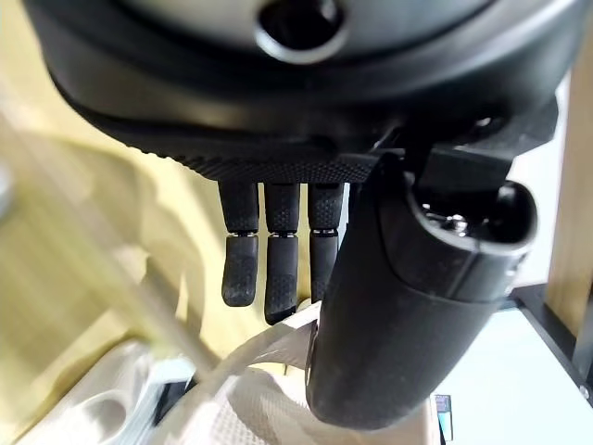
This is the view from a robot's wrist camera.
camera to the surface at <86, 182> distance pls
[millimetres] Around 125 millimeters.
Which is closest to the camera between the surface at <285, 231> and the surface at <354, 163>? The surface at <354, 163>.
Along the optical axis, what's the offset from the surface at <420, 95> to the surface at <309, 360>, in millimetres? Around 43 millimeters.
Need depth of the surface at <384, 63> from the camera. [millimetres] Around 41 millimeters.
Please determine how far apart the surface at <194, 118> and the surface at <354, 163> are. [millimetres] Around 43 millimeters.
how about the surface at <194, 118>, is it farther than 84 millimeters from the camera No.
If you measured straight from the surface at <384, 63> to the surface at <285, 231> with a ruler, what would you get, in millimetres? Around 119 millimeters.
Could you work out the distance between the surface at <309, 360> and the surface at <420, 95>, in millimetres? Around 76 millimeters.
